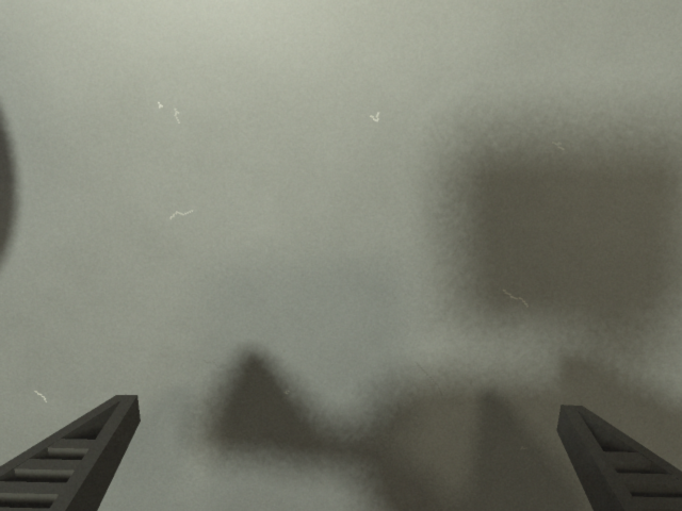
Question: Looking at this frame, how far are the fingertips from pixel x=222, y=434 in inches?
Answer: About 3.0 inches

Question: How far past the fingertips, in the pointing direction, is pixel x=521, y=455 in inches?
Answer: About 2.1 inches

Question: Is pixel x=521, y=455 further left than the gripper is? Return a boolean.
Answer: False

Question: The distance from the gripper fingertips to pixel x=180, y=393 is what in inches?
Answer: About 3.0 inches

